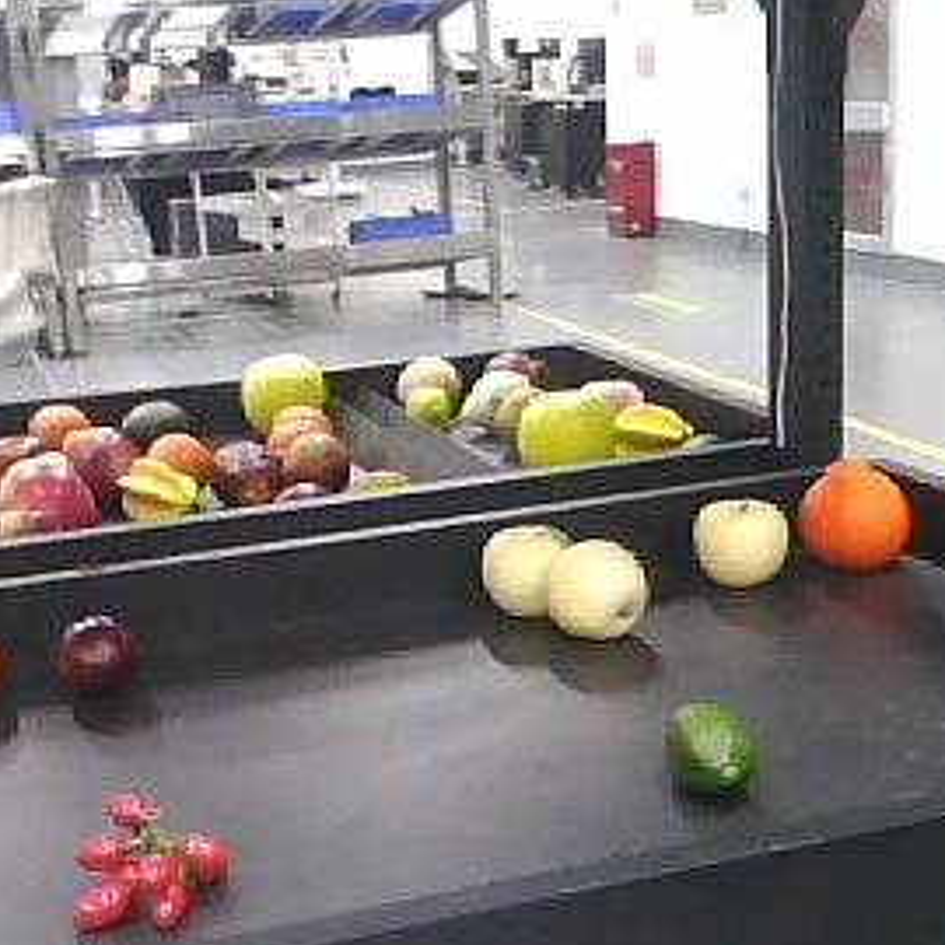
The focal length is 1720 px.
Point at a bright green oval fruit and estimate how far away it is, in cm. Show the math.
Pixel: (708, 743)
Edge pixels: (670, 747), (757, 747)
Size in the image = 757 - 670 = 87 px
Physical size ≈ 5.3 cm
Depth = focal length · physical size / size in the image = 1720 · 5.3 / 87 = 104.8 cm
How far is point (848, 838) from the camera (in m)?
0.851
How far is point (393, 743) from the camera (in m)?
1.190
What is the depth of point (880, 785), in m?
1.070
